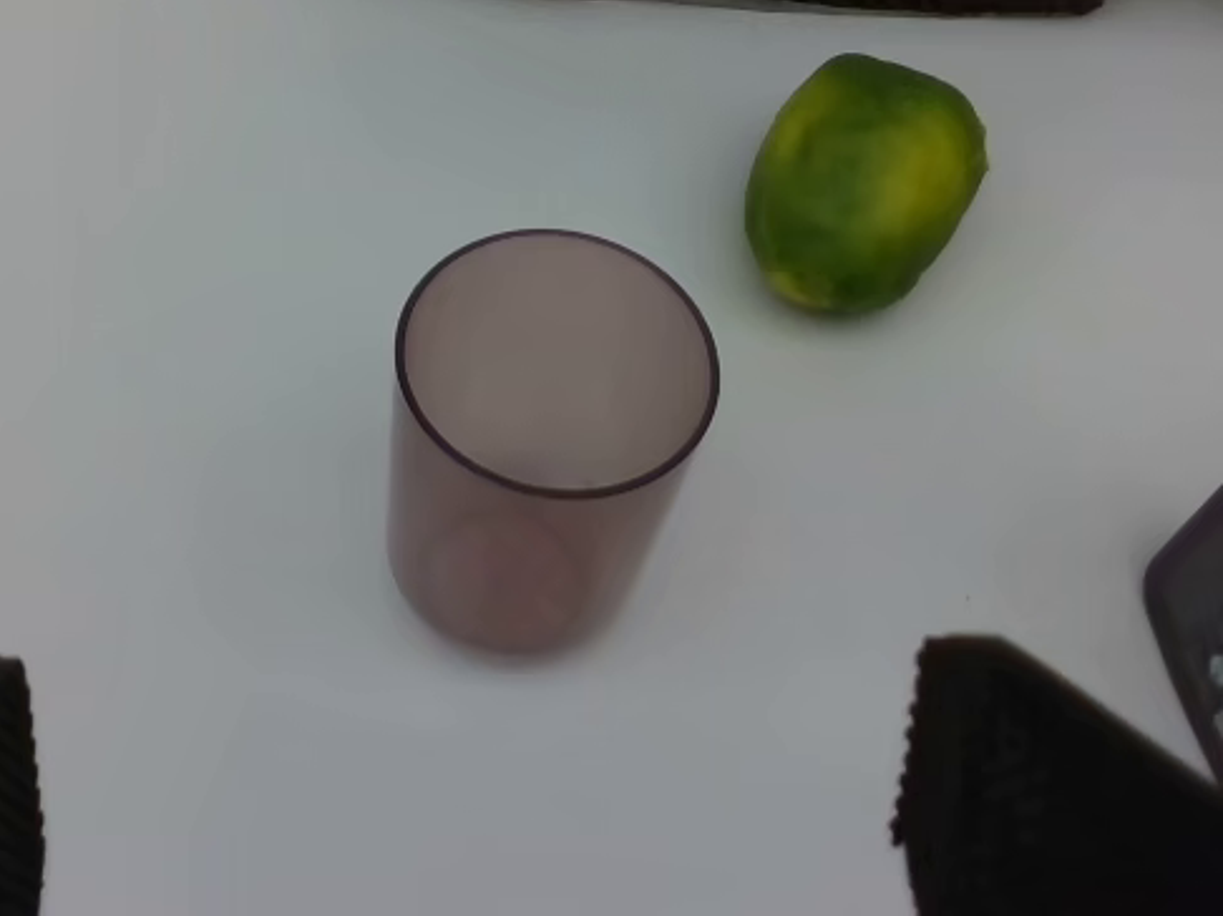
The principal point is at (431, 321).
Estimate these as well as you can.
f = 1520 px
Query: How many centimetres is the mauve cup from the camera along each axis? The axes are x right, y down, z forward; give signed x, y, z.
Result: (2.9, 2.9, 38.7)
